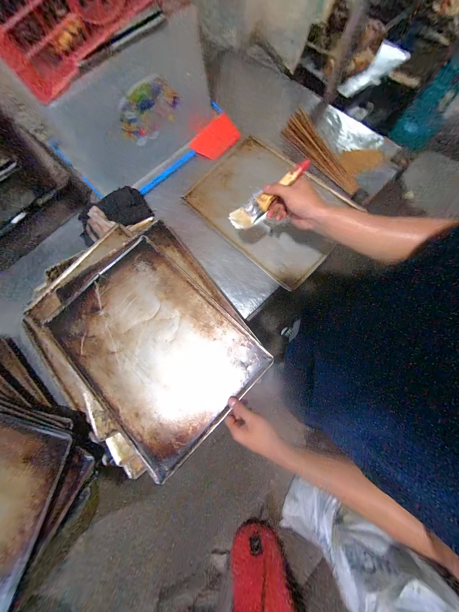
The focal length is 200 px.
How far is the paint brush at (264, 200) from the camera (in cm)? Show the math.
Edge pixels: (230, 223), (309, 163)
Actual size parallel to the image plane ≈ 20.1 cm
Size in the image = √((309 - 230)² + (223 - 163)²) = 99 px
Distance from the camera = focal length × actual size / size in the image = 200 × 20.1 / 99 = 40.6 cm
